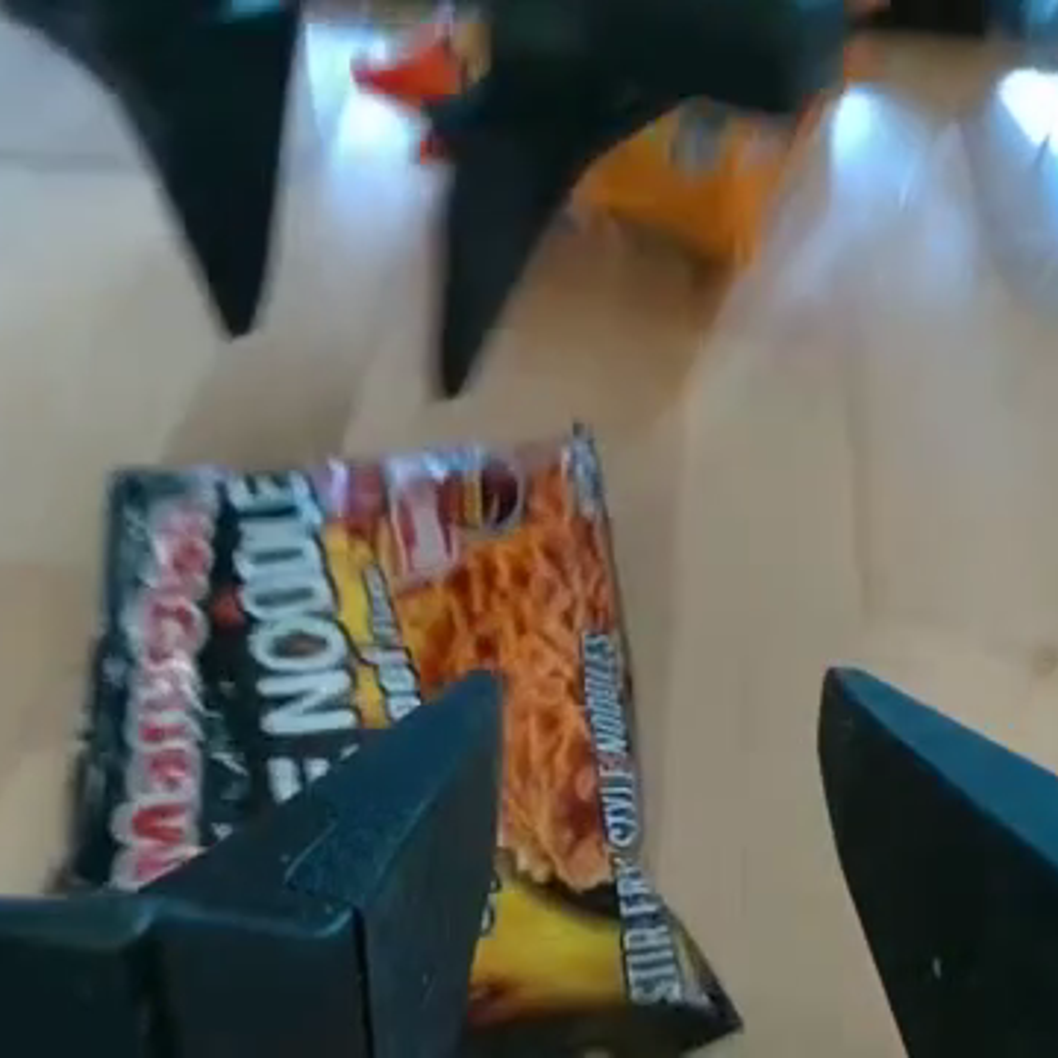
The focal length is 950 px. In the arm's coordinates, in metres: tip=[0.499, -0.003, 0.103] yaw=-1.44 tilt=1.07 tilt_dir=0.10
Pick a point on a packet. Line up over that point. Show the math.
Packet: pixel (357, 706)
Going straight down, the gripper lands at: (609, 926)
Gap right in the image ~ -0.048 m
Gap up in the image ~ 0.038 m
Image right, in the arm's axes = (cos(yaw), sin(yaw)) = (cos(-1.44), sin(-1.44)) = (0.130, -0.991)
Image up, in the arm's axes = (-sin(yaw), cos(yaw)) = (0.991, 0.130)
Move = gap right * image right + gap up * image up = -0.048 * (0.130, -0.991) + 0.038 * (0.991, 0.130) = (0.031, 0.053) m
Goal = tip + move = (0.499, -0.003) + (0.031, 0.053) = (0.530, 0.050) m
Length of the move = sqrt(0.031**2 + 0.053**2) = 0.061 m
Lined up before moving (within 0.02 m)? 0.061 >= 0.02, so no
